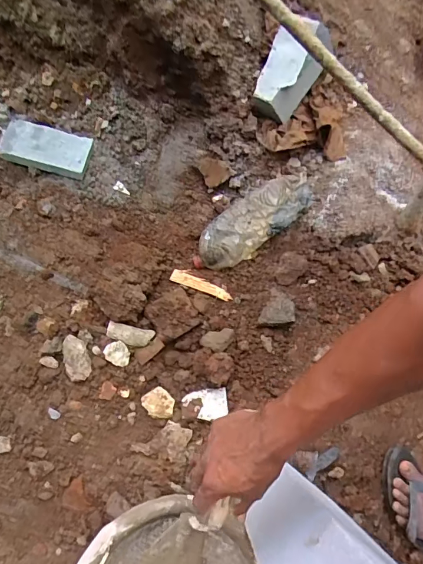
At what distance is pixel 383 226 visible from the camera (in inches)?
39.60

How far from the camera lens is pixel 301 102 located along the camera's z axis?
105.8 centimetres

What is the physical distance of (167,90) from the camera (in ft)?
3.70

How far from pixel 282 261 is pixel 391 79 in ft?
2.49

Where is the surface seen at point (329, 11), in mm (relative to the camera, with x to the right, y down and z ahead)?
(353, -813, 1256)

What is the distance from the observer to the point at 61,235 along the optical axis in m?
1.00

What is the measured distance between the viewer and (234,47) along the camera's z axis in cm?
111.4

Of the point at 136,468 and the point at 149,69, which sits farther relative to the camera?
the point at 149,69

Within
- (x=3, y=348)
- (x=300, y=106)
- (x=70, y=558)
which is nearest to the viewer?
(x=70, y=558)

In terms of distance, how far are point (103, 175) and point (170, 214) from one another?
0.23 m

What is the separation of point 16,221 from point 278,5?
2.474ft

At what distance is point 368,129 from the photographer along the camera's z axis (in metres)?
1.14

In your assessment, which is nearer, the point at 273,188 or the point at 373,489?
the point at 373,489

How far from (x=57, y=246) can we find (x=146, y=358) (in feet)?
1.16

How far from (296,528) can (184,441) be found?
1.256ft

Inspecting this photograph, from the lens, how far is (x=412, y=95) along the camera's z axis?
1.28 meters

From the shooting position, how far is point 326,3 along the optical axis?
1.26m

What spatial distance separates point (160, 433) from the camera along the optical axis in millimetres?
817

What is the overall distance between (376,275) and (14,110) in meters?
1.06

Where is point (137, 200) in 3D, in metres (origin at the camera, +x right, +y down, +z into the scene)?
(-0.187, -0.206, 1.058)

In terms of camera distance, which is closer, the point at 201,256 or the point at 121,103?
the point at 201,256

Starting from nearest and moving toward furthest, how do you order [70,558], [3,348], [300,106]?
1. [70,558]
2. [3,348]
3. [300,106]

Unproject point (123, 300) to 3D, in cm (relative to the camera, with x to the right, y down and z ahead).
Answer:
(-17.9, 3.8, 85.0)
